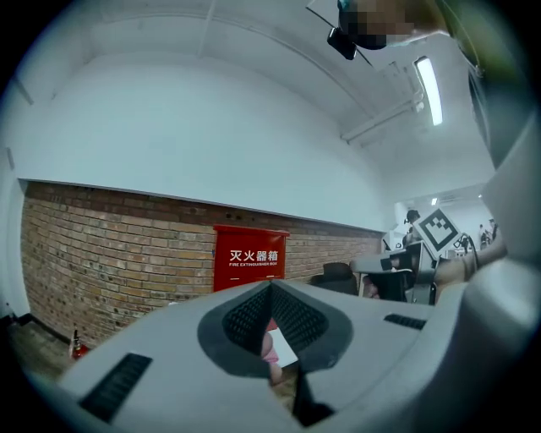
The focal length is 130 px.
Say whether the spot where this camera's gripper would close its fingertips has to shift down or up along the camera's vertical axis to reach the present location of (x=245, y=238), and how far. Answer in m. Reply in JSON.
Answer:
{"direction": "down", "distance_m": 0.039}

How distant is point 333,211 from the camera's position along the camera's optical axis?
128.9 centimetres

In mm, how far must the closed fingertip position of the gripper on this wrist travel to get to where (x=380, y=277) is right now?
193

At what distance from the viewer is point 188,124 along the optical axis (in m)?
0.684

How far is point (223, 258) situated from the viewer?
0.486 m

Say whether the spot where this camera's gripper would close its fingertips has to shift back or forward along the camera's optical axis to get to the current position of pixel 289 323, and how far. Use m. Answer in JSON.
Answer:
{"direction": "back", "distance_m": 0.031}

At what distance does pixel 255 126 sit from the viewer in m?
0.945

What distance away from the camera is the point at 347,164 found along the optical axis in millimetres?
1605

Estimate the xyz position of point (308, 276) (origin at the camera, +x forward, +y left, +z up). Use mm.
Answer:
(1211, -399, -604)

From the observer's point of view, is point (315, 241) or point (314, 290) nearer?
point (314, 290)

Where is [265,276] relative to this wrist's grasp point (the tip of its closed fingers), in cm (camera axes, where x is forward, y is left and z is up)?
(45.1, 2.4, -22.0)

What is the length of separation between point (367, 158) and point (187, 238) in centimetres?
328.3

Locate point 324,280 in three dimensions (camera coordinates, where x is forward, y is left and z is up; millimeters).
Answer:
(1079, -519, -596)

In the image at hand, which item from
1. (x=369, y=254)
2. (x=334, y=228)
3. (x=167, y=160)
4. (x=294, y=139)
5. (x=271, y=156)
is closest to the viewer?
(x=167, y=160)

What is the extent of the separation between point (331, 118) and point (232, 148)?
6.174ft

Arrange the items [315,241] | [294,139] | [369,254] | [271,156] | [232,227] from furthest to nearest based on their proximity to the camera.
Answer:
[369,254] → [315,241] → [294,139] → [271,156] → [232,227]

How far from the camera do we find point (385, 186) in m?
2.602

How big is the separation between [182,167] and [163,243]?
0.503m

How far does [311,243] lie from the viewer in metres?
1.277

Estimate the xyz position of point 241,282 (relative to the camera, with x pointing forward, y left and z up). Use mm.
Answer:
(505, 120, -281)

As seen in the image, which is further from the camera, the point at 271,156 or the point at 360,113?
the point at 360,113

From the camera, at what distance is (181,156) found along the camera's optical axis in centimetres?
66.0

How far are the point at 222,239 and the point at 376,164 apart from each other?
12.185ft

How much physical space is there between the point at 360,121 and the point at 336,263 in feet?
7.345

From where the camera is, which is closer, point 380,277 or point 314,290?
point 314,290

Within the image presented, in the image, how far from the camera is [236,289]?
0.092 meters

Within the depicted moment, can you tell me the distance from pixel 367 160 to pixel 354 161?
31.26 inches
